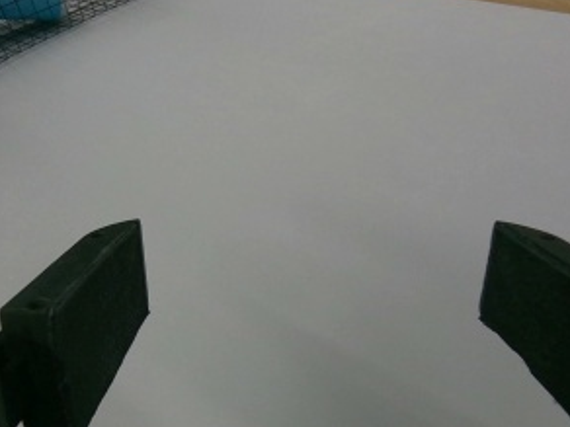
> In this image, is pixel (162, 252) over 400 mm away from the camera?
no
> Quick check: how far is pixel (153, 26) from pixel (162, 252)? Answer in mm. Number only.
261
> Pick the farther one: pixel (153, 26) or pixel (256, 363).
pixel (153, 26)
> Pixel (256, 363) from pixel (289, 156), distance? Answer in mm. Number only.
119
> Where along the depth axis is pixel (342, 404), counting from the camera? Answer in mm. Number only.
145
